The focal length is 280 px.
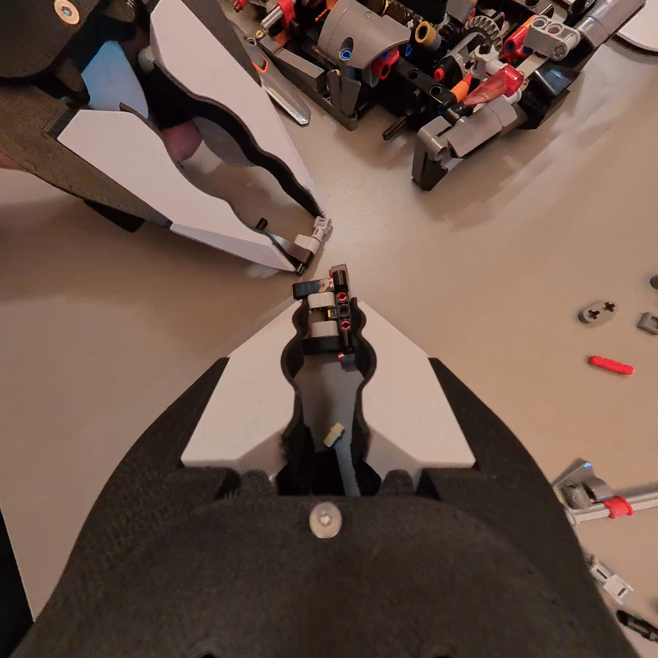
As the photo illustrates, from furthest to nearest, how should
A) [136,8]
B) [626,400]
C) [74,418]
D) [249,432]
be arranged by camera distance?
[74,418] > [626,400] > [136,8] > [249,432]

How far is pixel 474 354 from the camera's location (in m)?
0.14

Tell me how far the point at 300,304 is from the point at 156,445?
0.07 m

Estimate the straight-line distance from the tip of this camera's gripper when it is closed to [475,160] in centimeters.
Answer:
11.8

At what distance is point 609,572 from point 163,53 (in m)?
0.27

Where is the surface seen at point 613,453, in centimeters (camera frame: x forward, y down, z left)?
(12.3, 5.5, -12.7)

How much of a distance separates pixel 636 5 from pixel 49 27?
0.23 meters

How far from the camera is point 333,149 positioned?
17.8 cm

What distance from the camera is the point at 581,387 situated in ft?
0.42

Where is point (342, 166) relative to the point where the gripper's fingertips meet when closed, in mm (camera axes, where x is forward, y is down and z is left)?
(22, -88, -8)

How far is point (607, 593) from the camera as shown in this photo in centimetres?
11.5

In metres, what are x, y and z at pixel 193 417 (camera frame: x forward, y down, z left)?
(0.072, 0.023, 0.036)

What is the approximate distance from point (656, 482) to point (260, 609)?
17.1 cm

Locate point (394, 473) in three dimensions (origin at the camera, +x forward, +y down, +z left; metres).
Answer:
(0.060, 0.031, -0.014)

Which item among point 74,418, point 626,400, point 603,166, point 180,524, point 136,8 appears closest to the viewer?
point 180,524

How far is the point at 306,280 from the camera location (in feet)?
0.54

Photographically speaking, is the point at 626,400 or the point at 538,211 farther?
the point at 538,211

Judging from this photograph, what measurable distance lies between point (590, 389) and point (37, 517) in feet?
1.02

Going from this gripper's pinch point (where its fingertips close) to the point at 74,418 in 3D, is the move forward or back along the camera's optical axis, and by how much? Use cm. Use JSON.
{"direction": "forward", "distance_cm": 2.3}

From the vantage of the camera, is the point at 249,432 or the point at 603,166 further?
the point at 603,166

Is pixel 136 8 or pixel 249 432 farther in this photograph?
pixel 136 8

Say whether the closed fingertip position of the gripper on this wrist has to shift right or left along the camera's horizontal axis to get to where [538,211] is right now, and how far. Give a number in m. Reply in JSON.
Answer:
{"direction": "right", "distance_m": 0.112}

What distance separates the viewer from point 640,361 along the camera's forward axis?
127 mm

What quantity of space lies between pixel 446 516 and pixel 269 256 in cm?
13.1

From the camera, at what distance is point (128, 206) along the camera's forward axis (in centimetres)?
10.8

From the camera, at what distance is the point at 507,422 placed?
0.13 m

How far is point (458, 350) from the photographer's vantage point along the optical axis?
0.14m
